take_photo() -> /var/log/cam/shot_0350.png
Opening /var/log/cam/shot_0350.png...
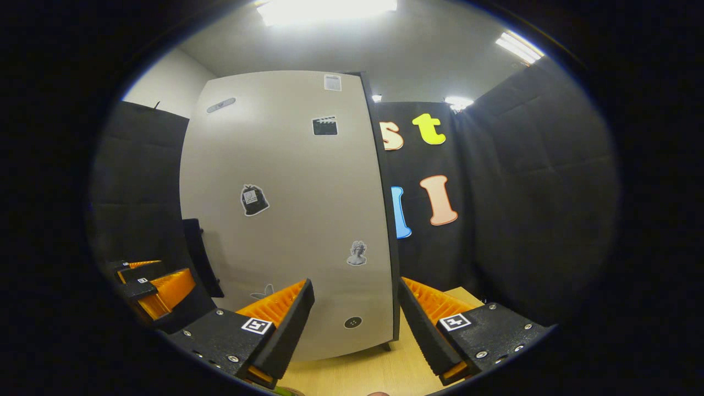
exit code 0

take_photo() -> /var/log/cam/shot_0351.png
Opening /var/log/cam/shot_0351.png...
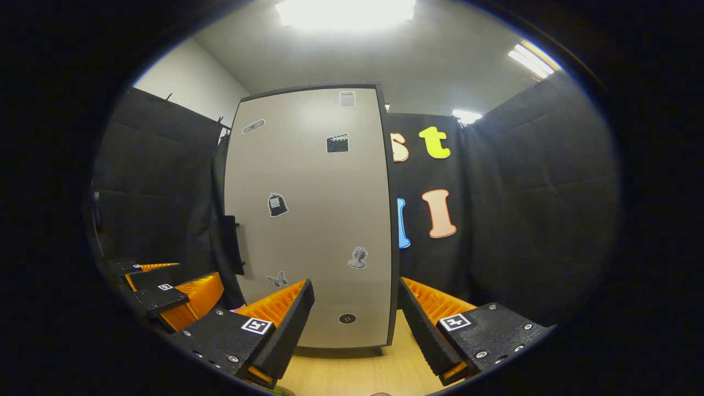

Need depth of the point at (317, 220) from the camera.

It's about 30.6 cm away.

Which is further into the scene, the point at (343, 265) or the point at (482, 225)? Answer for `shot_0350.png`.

The point at (482, 225), I'd say.

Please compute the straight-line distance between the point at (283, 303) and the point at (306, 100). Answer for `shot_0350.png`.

Around 33.2 cm.

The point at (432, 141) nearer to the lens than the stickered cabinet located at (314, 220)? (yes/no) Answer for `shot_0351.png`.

No.

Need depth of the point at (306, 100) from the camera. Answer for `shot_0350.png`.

Roughly 26.0 cm from the viewpoint.

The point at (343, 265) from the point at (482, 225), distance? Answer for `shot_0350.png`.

87.7 cm

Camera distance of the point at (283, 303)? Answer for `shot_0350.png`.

Around 9.5 cm.

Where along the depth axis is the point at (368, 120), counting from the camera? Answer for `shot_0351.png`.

Depth: 32.2 cm.

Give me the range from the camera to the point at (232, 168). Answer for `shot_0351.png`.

30.4 cm or so.

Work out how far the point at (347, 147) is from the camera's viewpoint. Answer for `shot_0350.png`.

About 28.4 cm.

